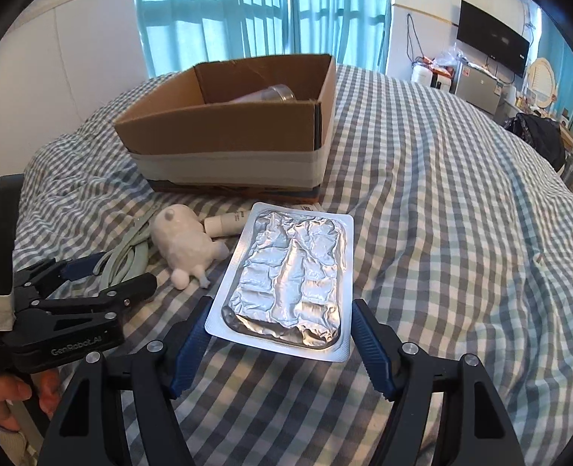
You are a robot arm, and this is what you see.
i need the depth for the surface at <387, 362>
Approx. 6.5 centimetres.
Which is farther from the spot the photo was taken from, the surface at <271, 340> or the surface at <217, 133>?
The surface at <217, 133>.
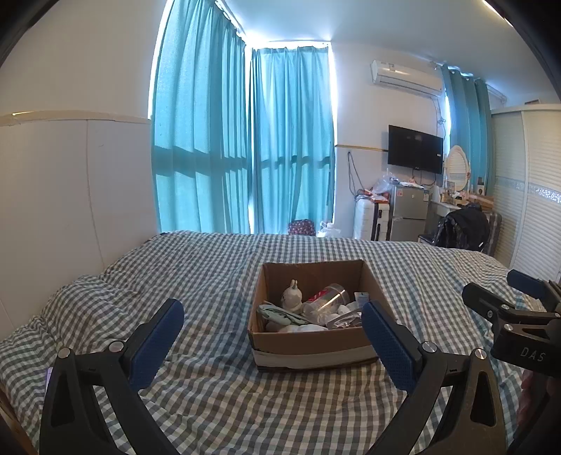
i need the depth for the surface at <430, 226>
Approx. 183.7 centimetres.
Which is farther from the spot the photo was taken from, the surface at <352, 155> or the surface at <394, 297>?
The surface at <352, 155>.
